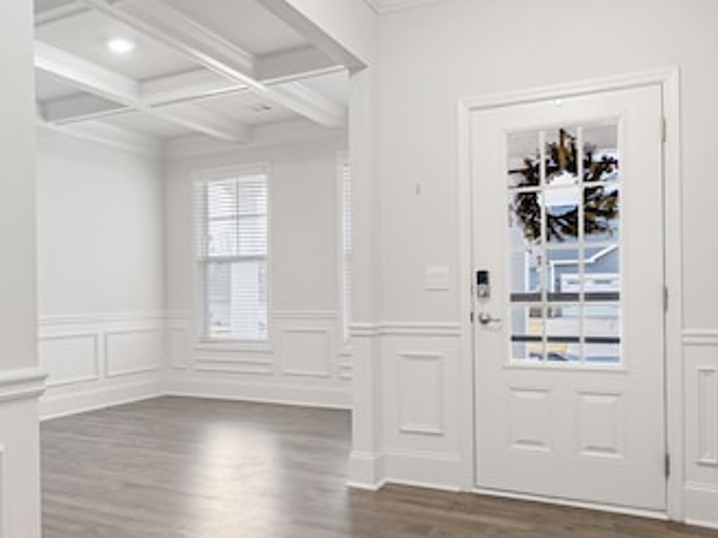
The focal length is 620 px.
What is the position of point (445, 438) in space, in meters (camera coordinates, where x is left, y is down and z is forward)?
(-0.49, 0.97, 3.55)

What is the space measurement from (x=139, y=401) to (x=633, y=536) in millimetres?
5158

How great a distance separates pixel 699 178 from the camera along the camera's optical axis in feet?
10.2

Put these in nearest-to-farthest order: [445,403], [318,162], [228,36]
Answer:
1. [445,403]
2. [228,36]
3. [318,162]

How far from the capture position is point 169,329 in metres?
7.10

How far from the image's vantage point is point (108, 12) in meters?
3.54

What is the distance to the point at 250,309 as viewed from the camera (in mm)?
6806

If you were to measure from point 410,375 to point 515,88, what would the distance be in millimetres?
1702

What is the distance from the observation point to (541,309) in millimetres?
3392

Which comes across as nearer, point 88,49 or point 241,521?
point 241,521

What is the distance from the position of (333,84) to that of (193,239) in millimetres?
2619

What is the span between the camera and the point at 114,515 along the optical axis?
3088mm

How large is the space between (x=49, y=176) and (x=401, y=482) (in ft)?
14.5

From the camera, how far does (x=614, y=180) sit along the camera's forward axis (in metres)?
3.28

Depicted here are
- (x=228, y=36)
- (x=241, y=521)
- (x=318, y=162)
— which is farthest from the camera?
(x=318, y=162)

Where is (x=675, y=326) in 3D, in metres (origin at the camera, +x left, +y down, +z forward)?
(-1.54, 0.29, 3.13)

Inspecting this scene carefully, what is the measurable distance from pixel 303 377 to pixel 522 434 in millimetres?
3348

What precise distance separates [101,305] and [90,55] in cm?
269

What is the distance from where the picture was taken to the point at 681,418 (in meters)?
3.11

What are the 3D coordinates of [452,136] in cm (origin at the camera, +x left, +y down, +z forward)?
(-52, -74, 359)

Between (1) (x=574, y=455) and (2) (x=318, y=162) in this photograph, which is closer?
(1) (x=574, y=455)

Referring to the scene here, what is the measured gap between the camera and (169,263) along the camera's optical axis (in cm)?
718

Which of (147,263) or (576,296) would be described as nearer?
(576,296)
